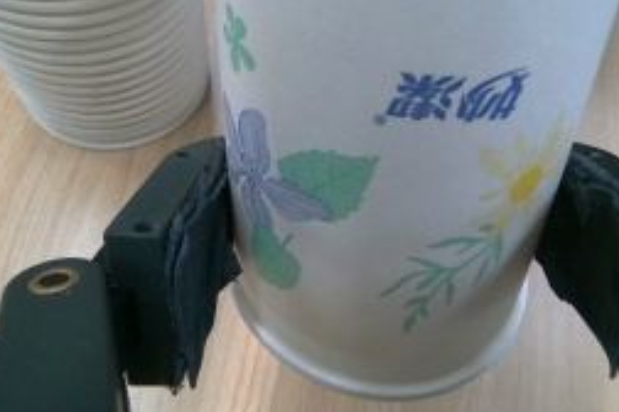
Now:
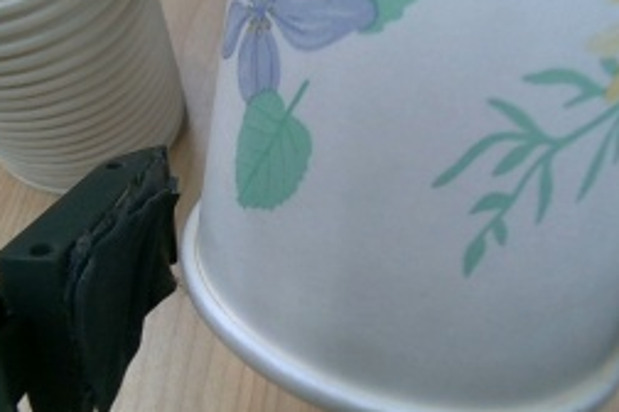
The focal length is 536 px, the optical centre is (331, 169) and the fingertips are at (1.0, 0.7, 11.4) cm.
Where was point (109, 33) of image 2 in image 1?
out of view
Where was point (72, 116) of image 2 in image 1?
[107, 67]
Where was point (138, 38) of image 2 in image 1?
out of view
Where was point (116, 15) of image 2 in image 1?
out of view
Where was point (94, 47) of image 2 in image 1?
[137, 2]
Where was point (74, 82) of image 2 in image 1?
[113, 33]
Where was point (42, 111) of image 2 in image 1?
[78, 58]
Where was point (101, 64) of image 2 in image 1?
[142, 20]
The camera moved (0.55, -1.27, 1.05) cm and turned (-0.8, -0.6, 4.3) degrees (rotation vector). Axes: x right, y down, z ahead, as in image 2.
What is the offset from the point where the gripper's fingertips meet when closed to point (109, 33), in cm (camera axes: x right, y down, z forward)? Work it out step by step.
Same point in image 1: out of view, so can't triangulate
Depth by eye ≈ 13.5 cm
Right of the camera = (x - centre x) × depth / focal length = (109 - 331) × 13.5 / 536 = -5.6 cm
Down from the camera = (y - centre y) × depth / focal length = (33 - 169) × 13.5 / 536 = -3.4 cm
Offset = (right, down, depth) - fingertips = (-5.6, -3.4, 13.5) - (1.0, 0.7, 11.4) = (-6.6, -4.1, 2.1) cm
Would closing now pinch that exact spot? no
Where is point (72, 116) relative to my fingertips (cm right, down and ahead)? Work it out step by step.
Same point in image 1: (107, 67)
Lens distortion: small
Corrected for the turn = (107, 67) rotated by (0.8, 0.6, -4.3) degrees = (106, 77)
Parallax in y = 77 - 116 = -39 px
Pixels from centre = 77 - 169 = -92 px
Depth = (focal length × move down - pixels from centre × move ahead) / parallax = (536 × (-1.27) - (-92) × 1.05) / (-39) = (-680.72 - (-96.6)) / (-39) = -584.12 / (-39) = 15.0 cm
Right of the camera = (x - centre x) × depth / focal length = (72 - 331) × 15.0 / 536 = -7.2 cm
Down from the camera = (y - centre y) × depth / focal length = (116 - 169) × 15.0 / 536 = -1.5 cm
Offset = (right, down, depth) - fingertips = (-7.2, -1.5, 15.0) - (1.0, 0.7, 11.4) = (-8.2, -2.2, 3.6) cm
Would closing now pinch that exact spot? no
